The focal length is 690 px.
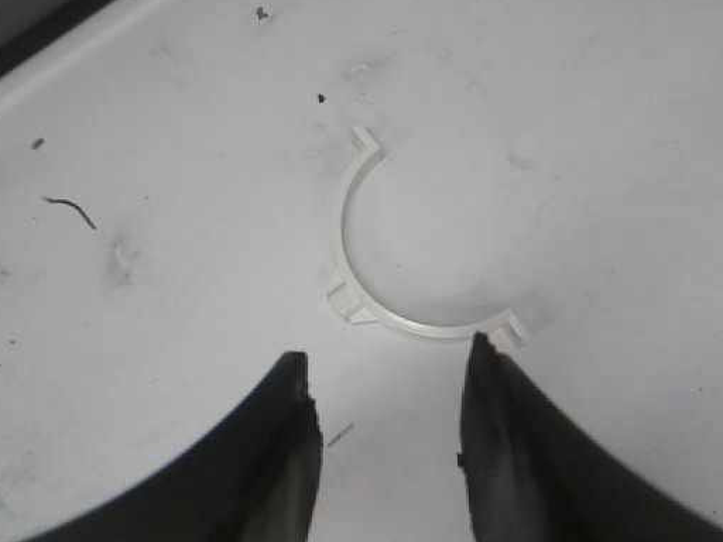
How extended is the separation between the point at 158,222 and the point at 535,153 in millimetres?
212

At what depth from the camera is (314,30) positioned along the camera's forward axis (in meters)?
0.404

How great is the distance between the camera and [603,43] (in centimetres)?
39.5

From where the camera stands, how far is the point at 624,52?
1.289 feet

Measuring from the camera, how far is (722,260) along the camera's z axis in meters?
0.365

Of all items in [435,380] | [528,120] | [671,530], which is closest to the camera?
[671,530]

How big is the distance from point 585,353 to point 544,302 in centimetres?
3.3

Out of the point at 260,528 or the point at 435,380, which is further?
the point at 435,380

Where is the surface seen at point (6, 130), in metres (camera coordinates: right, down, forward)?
(-0.198, -0.079, 0.398)

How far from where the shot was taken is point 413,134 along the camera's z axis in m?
0.389

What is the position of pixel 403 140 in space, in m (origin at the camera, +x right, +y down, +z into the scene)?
(0.024, -0.074, 0.388)

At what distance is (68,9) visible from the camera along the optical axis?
0.403 metres

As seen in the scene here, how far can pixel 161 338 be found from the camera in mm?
372

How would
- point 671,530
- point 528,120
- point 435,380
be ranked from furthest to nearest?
point 528,120, point 435,380, point 671,530

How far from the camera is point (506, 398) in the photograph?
0.103 m

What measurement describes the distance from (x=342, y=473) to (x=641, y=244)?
0.199 metres

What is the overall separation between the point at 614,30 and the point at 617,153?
77 mm

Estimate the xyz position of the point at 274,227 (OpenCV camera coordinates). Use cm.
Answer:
(-4.7, -2.4, 38.1)

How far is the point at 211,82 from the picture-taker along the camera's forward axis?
1.312 feet

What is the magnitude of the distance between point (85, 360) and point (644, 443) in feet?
0.948

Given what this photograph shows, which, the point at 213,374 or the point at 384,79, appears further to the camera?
the point at 384,79

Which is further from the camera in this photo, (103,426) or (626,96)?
(626,96)

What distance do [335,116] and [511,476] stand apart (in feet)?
1.057
